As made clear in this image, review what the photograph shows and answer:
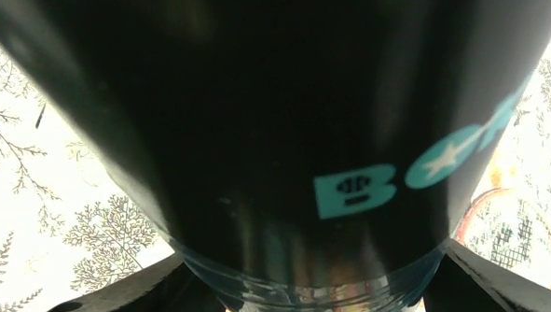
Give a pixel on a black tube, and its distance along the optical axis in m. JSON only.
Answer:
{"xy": [300, 93], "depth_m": 0.049}

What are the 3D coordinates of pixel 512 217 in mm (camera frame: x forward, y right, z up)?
(502, 318, -81)

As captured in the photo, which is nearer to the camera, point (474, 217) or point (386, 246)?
point (386, 246)

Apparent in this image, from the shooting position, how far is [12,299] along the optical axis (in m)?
0.279

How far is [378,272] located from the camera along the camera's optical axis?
0.078 meters

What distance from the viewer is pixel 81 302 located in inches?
3.24

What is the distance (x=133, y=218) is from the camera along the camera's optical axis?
0.313 m

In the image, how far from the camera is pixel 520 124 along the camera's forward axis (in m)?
0.519

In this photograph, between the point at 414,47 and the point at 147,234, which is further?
the point at 147,234

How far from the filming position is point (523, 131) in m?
0.521

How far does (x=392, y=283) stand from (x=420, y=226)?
0.020 meters

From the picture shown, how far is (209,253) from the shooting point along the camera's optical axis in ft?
0.246

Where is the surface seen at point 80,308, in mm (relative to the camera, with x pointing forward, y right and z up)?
(77, -35, -28)

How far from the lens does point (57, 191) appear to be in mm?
294

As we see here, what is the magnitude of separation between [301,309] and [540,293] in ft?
0.163

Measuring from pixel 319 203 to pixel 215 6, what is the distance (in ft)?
0.105

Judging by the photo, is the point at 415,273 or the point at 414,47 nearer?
the point at 414,47

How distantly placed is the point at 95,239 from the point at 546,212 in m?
0.574
